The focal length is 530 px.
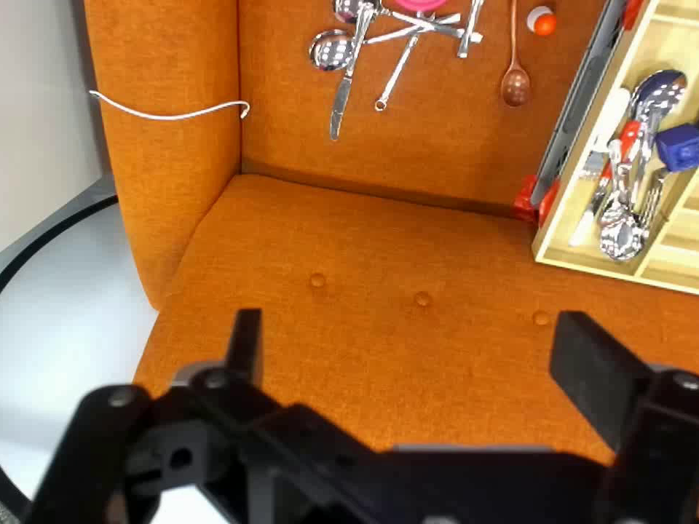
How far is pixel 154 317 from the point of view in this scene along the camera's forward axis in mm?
1147

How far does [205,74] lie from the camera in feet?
2.87

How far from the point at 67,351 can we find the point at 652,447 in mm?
1176

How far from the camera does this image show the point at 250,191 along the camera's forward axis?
3.350ft

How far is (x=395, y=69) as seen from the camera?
2.908ft

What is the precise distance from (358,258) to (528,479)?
2.719ft

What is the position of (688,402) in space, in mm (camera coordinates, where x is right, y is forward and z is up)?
(68, 114, -28)

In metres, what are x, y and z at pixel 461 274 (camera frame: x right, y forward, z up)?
(0.182, 0.895, -0.020)

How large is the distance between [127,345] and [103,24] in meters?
0.63

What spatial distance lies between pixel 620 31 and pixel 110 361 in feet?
3.44

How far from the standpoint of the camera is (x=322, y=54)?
2.903 feet

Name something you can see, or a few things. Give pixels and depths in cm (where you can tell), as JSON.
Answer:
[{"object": "round spoon bowl", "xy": [332, 49], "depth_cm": 87.9}, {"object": "knife", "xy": [344, 102], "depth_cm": 93.3}, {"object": "wooden spoon", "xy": [514, 86], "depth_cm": 87.5}, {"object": "white cord", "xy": [173, 118]}]

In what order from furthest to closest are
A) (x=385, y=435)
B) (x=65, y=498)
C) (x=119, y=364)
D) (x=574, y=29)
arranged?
(x=119, y=364) → (x=574, y=29) → (x=385, y=435) → (x=65, y=498)

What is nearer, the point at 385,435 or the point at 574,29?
the point at 385,435

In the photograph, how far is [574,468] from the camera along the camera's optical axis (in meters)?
0.10

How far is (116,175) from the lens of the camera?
982 mm

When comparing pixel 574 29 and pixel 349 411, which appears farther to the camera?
pixel 574 29

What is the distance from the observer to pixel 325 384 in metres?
0.78
